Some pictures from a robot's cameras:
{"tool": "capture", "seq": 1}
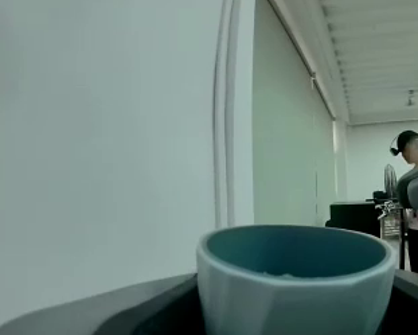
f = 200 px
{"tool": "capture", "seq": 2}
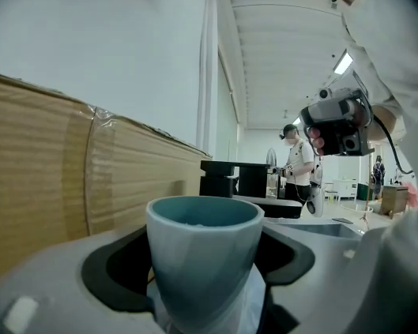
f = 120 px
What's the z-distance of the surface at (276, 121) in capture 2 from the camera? 4.04m
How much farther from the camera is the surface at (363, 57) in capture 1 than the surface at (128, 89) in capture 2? 1.78m
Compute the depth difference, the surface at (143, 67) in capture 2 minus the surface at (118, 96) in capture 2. 0.03m
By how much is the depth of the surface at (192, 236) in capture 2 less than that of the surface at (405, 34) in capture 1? 1.24m
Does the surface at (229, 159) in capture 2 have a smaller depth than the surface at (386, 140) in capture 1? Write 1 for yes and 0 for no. 1
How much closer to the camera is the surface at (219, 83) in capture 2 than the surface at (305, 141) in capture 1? 0.32m
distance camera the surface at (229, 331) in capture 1 0.07m
